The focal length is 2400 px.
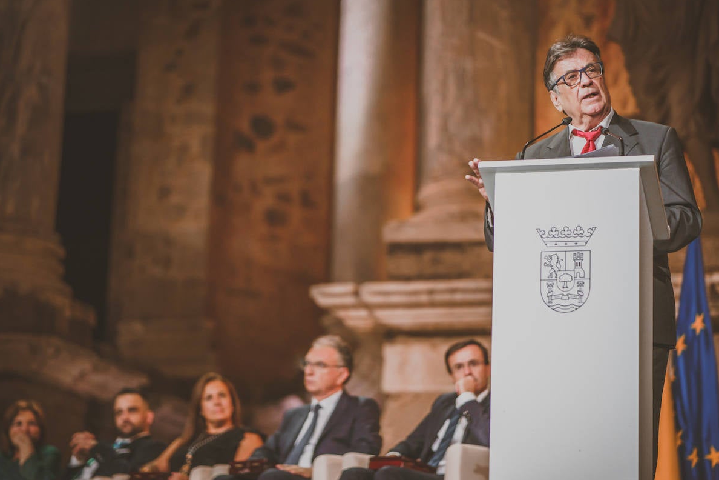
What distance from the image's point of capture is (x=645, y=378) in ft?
17.3

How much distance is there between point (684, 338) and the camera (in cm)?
1109

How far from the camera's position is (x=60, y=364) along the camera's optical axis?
15.7 m

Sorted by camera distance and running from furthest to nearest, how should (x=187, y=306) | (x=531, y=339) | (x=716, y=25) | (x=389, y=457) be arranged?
(x=187, y=306) > (x=716, y=25) > (x=389, y=457) > (x=531, y=339)

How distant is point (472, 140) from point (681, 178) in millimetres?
8190

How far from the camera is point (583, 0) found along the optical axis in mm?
15989

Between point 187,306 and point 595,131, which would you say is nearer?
point 595,131

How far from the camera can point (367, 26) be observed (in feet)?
58.0

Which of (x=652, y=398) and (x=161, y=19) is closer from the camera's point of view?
(x=652, y=398)

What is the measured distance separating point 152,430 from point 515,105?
14.7 ft

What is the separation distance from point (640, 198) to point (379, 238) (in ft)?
38.7

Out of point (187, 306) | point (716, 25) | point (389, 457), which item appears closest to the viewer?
point (389, 457)

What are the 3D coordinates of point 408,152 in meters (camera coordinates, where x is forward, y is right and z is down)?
(17.58, 0.36, -0.64)

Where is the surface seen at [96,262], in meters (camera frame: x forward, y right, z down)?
(25.86, -2.83, 0.24)

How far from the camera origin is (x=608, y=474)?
503cm

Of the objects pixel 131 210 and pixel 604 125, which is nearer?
pixel 604 125

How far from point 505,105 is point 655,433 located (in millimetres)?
8751

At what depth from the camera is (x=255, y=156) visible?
70.6 ft

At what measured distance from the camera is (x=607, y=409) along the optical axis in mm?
5169

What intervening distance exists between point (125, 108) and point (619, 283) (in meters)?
18.4

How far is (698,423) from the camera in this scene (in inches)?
417

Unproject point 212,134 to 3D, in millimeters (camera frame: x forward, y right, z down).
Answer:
(20961, -1280, -921)

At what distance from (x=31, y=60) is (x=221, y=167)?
4.53 metres
